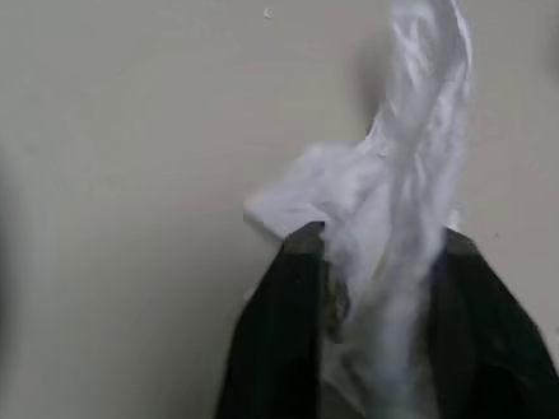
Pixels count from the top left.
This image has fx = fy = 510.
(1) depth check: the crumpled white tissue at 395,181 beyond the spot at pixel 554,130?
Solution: no
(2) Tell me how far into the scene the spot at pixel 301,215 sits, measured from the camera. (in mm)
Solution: About 124 mm.
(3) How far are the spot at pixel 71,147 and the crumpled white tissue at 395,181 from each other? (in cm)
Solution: Roughly 10.4 cm in a straight line.
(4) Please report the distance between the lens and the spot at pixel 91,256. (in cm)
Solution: Roughly 14.4 cm from the viewpoint.
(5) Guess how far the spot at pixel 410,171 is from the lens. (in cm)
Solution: It's about 11.5 cm away.
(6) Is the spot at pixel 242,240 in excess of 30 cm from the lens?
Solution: no
